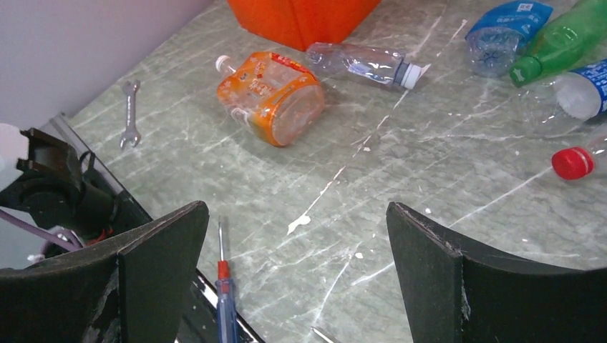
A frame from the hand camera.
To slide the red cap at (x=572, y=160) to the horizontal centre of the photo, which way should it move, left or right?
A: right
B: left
B
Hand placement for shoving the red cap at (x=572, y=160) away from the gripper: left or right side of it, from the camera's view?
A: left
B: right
A
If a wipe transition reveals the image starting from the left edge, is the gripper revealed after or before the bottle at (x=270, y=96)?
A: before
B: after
B
